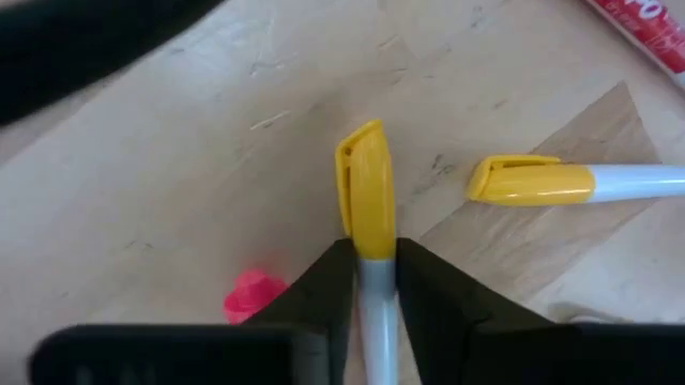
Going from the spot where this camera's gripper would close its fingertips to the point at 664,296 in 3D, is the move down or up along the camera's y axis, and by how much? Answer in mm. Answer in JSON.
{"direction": "down", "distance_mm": 20}

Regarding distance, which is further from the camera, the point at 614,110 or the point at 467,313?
the point at 614,110

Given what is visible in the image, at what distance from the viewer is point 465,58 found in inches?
3.91

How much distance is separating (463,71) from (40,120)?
4.43 inches

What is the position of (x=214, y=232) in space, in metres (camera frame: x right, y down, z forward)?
(-0.037, 0.010, 0.098)

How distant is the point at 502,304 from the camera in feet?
0.213

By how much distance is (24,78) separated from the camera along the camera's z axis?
3.25 inches

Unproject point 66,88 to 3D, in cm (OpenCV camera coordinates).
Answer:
(-6.8, -2.7, 8.4)

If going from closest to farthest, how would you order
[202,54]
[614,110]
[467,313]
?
[467,313]
[202,54]
[614,110]

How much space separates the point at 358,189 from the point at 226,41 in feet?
0.168

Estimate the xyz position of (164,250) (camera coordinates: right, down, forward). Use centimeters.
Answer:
(-5.1, 1.5, 9.7)

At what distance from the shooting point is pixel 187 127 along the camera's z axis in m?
0.091

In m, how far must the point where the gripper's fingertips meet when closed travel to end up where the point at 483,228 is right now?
0.036

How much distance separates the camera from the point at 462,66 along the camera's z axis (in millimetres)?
100

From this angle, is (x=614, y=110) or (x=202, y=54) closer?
(x=202, y=54)

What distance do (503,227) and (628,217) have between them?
4.9 centimetres

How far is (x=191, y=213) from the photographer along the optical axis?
0.096 meters

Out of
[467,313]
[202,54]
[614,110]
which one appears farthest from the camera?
[614,110]

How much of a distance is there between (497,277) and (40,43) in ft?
0.473

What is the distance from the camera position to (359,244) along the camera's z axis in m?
0.098

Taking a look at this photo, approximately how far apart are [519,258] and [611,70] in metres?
0.066

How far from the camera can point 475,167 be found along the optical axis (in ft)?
0.351

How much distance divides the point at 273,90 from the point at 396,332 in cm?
7.9

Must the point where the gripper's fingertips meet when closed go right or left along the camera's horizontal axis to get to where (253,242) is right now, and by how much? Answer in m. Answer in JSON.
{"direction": "left", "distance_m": 0.037}

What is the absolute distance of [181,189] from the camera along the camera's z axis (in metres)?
0.094

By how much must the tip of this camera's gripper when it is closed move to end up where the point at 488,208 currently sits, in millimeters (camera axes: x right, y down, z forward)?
(36, -15, 1)
